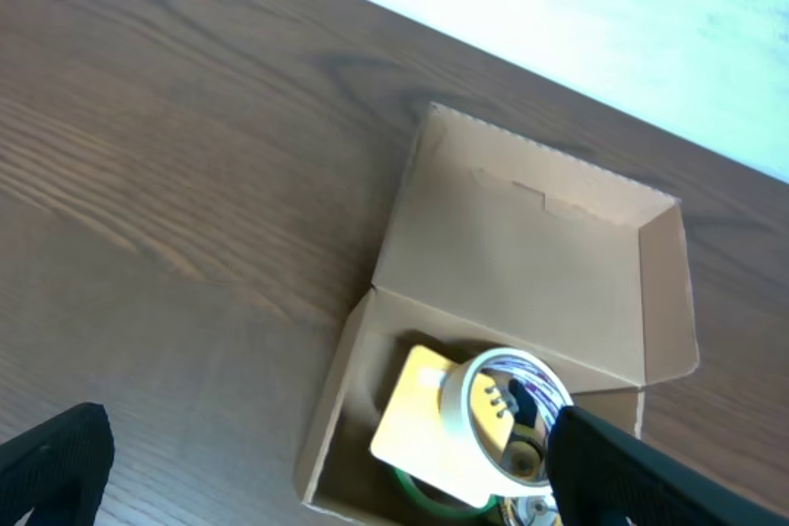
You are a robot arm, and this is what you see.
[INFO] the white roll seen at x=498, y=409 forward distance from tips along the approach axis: 14.7 cm.
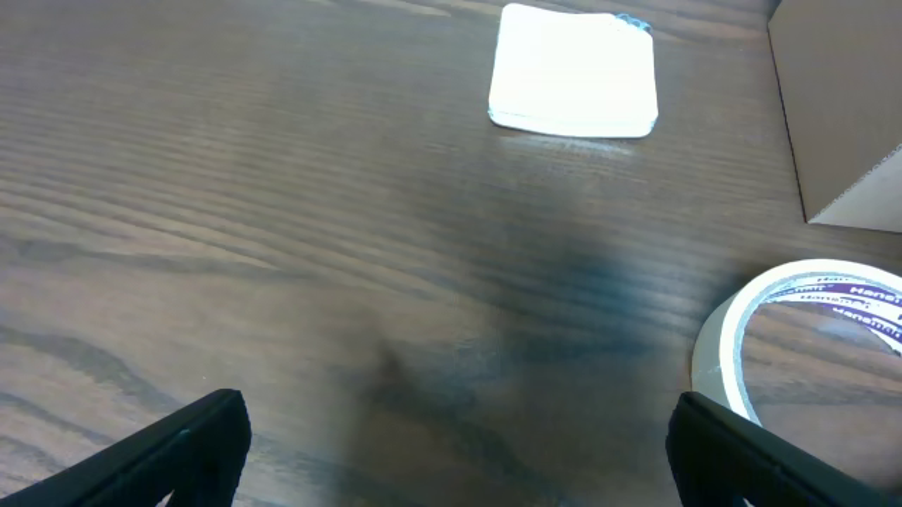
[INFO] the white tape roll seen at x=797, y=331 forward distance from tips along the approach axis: 7.5 cm.
